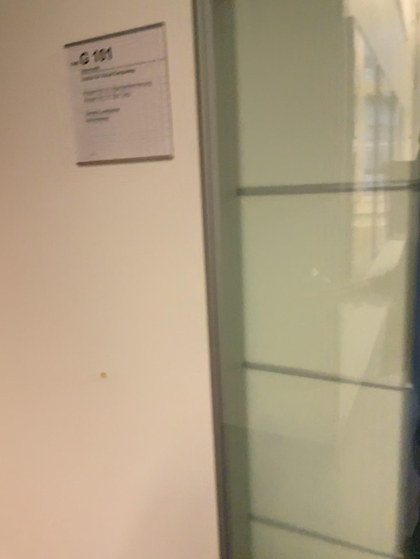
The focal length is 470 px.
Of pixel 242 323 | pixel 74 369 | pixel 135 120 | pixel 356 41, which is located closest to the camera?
pixel 356 41

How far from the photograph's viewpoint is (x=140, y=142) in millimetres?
837

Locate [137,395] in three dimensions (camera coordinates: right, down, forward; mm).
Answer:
(-146, 251, 961)

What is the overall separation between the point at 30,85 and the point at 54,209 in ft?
0.81

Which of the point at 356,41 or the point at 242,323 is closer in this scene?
the point at 356,41

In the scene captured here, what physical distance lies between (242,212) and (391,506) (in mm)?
624

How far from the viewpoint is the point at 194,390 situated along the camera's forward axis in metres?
0.90

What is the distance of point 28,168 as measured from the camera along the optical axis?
969 millimetres

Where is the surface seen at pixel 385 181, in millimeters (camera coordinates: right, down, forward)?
(291, -153, 774)

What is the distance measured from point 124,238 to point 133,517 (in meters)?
0.63

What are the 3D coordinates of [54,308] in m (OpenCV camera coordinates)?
(-0.34, 0.08, 1.02)

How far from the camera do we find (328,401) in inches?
35.5

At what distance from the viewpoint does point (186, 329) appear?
88cm

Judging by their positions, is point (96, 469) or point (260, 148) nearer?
point (260, 148)

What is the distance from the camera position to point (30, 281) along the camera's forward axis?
103 centimetres

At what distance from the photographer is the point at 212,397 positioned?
0.88m

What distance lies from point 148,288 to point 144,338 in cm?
11

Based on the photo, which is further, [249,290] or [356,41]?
[249,290]

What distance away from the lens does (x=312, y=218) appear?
84cm

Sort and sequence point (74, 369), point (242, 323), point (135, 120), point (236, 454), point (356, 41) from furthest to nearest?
point (74, 369) > point (236, 454) > point (242, 323) > point (135, 120) > point (356, 41)

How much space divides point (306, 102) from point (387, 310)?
0.39 meters

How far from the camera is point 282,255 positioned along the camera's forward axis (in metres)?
0.88

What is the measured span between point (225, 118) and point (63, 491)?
0.93 metres
